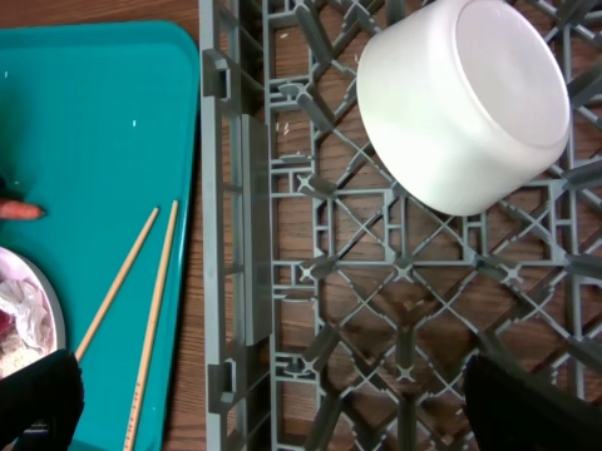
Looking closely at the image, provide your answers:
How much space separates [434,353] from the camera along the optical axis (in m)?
0.298

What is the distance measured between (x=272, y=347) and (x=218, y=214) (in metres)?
0.130

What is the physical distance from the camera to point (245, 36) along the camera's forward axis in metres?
0.288

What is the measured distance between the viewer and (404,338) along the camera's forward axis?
0.268 metres

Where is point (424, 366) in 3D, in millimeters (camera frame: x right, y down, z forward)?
(87, 101, 296)

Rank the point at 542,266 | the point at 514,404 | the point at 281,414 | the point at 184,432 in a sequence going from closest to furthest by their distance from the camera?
the point at 514,404 → the point at 542,266 → the point at 281,414 → the point at 184,432

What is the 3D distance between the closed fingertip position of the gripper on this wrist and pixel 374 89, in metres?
0.154

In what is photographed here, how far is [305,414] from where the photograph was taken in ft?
1.051

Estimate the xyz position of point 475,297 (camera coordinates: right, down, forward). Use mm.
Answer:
(121, 50, 292)

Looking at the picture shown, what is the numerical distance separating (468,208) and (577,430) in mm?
165

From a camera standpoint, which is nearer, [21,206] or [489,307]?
[489,307]

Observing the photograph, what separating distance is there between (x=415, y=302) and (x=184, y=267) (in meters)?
0.193

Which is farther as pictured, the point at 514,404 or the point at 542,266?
the point at 542,266

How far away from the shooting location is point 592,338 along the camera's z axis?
268mm

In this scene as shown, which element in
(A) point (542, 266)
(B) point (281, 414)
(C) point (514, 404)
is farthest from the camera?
(B) point (281, 414)

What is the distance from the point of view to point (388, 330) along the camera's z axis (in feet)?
1.000

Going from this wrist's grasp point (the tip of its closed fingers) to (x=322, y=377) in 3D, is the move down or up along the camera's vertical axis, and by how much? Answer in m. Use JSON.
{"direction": "down", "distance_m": 0.082}

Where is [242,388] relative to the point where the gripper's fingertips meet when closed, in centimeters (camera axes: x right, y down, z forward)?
(-3.2, 7.3, 17.0)

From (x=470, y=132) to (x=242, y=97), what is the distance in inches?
6.34

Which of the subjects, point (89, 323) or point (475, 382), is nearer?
point (475, 382)

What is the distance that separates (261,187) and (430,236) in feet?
0.410

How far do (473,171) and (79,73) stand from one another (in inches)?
14.70

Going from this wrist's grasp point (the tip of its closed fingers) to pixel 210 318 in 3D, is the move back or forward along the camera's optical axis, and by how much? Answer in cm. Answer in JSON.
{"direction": "forward", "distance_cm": 14.3}

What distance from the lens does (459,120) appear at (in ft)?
0.595

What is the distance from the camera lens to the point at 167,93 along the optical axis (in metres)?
0.357

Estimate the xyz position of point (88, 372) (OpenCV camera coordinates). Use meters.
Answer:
(-0.203, 0.141, 0.373)

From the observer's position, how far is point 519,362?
0.285 meters
